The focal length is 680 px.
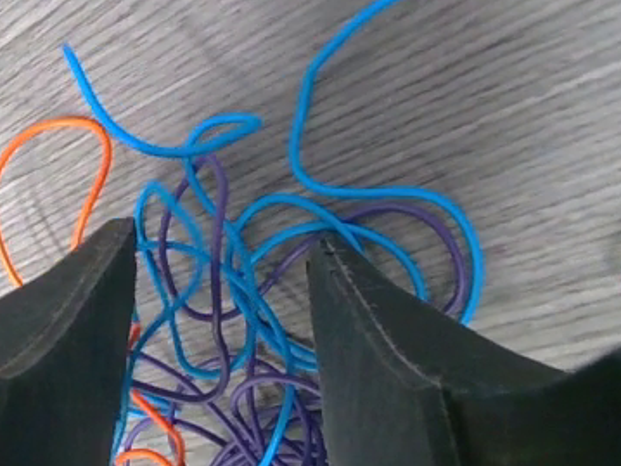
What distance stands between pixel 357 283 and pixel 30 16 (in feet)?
0.352

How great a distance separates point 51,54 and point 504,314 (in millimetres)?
120

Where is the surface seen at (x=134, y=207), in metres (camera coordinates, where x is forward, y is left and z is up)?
(0.167, 0.044, 0.006)

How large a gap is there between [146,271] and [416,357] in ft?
0.352

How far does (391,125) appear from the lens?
0.454 ft

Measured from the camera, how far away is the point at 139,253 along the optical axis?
173 millimetres

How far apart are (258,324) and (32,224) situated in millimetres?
70

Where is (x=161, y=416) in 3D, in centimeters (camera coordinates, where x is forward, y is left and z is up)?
(18.5, 4.0, -4.9)

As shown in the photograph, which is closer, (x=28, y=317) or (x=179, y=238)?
(x=28, y=317)

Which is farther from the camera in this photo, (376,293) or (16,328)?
(376,293)

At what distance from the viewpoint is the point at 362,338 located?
9.3cm

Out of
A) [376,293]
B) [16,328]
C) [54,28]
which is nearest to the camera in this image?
[16,328]

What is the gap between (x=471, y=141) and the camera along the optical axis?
0.442 feet

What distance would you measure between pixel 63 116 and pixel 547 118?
0.112 meters

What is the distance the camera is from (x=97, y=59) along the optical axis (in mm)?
154

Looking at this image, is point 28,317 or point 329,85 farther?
point 329,85

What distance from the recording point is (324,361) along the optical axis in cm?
13.0

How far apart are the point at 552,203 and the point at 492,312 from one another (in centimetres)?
2.7

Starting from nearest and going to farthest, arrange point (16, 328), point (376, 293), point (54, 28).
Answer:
point (16, 328) → point (376, 293) → point (54, 28)

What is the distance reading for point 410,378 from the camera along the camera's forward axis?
7.2cm

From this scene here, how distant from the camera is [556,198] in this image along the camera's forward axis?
0.439ft

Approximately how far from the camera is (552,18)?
0.398ft

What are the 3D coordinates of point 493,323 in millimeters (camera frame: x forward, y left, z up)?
(148, -38, -18)
